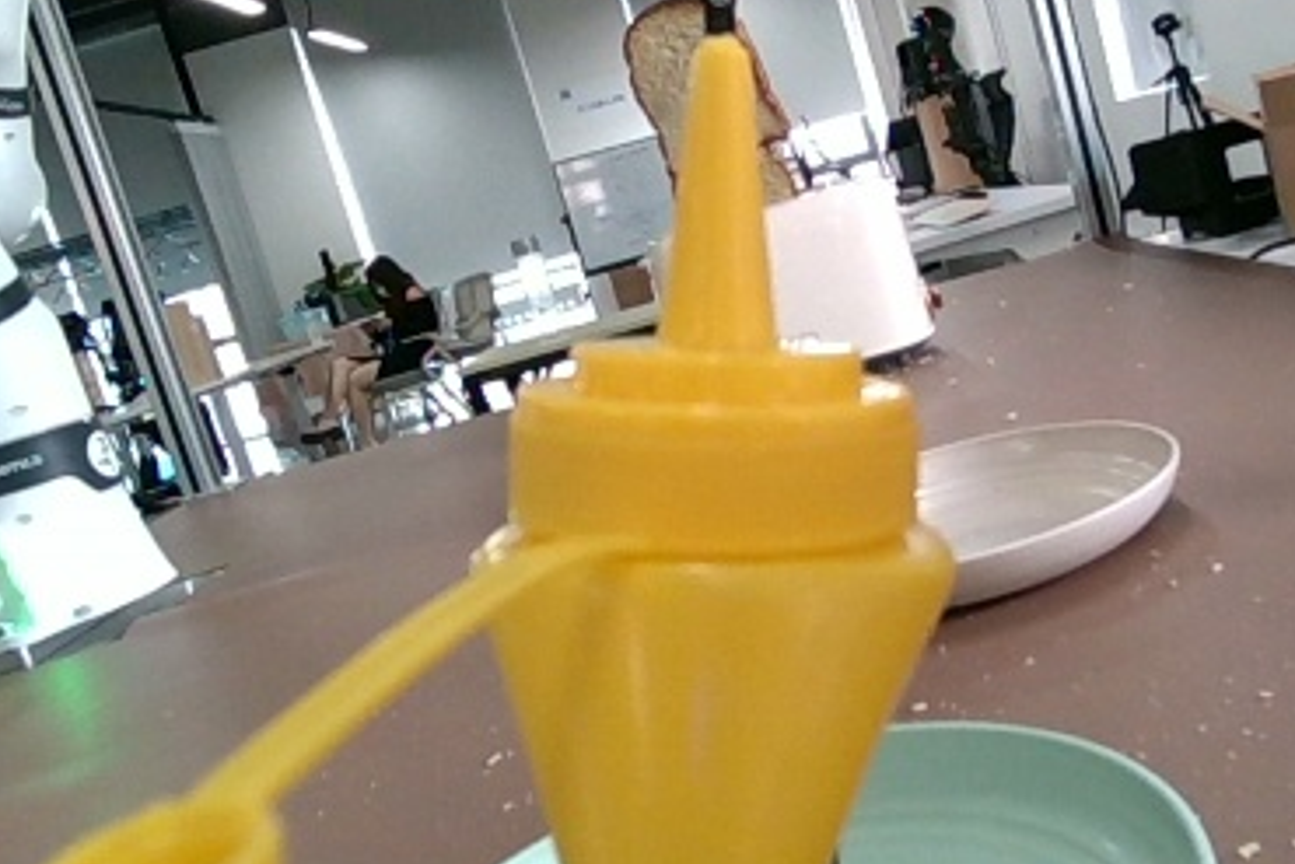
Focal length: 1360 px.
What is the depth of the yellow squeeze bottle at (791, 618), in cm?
11.8
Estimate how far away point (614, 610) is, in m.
0.11
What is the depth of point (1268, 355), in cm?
83.5
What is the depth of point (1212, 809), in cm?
34.5
